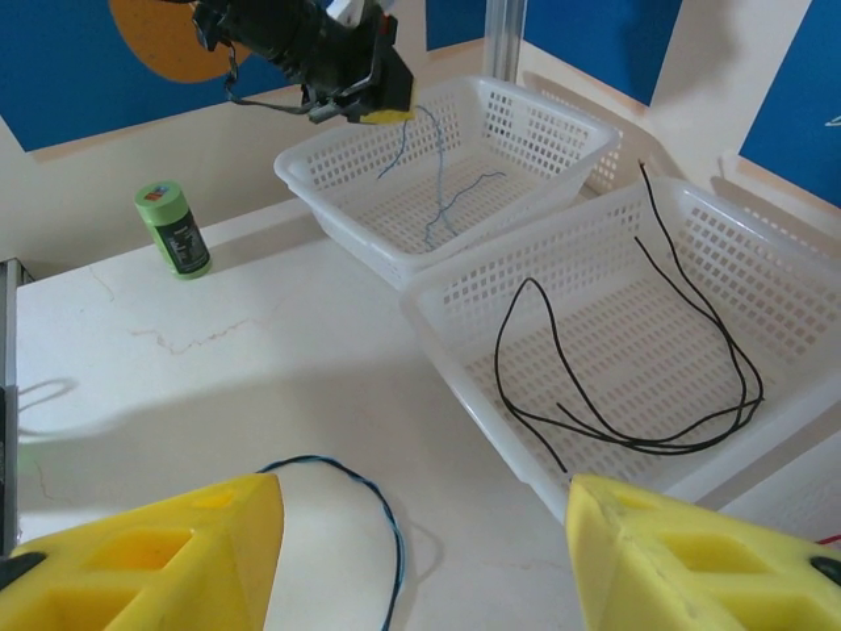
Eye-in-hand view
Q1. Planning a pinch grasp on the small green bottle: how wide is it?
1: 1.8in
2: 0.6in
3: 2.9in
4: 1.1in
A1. 1: 1.8in

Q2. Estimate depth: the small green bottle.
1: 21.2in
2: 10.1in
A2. 1: 21.2in

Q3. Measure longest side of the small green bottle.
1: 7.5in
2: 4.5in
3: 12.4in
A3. 2: 4.5in

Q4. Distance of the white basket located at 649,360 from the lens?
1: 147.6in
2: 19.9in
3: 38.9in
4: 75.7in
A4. 2: 19.9in

